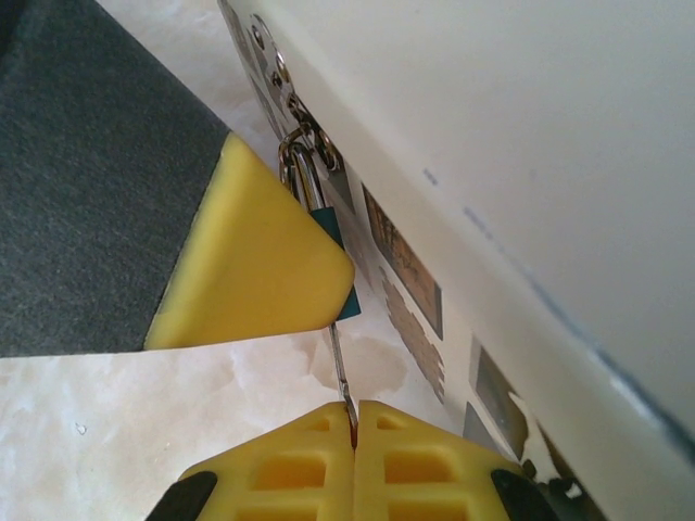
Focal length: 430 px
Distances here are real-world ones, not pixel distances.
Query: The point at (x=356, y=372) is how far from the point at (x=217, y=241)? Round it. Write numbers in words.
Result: eleven centimetres
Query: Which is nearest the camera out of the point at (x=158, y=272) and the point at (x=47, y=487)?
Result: the point at (x=158, y=272)
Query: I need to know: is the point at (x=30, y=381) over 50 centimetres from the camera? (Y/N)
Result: N
